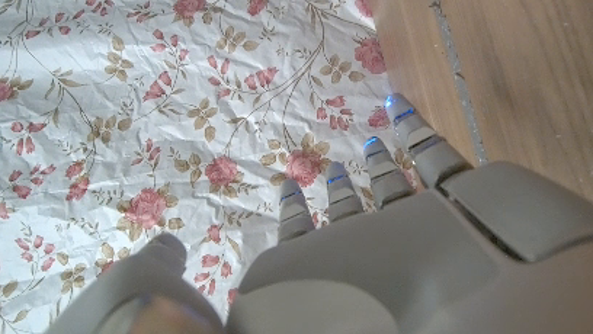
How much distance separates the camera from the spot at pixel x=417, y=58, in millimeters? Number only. 339
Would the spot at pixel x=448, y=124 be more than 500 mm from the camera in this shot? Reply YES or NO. NO
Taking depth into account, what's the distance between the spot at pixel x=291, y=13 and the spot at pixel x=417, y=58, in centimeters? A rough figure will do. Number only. 28
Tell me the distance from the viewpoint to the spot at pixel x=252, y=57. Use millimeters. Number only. 540
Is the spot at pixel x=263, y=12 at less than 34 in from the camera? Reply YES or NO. YES
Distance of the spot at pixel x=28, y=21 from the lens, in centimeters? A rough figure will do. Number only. 61
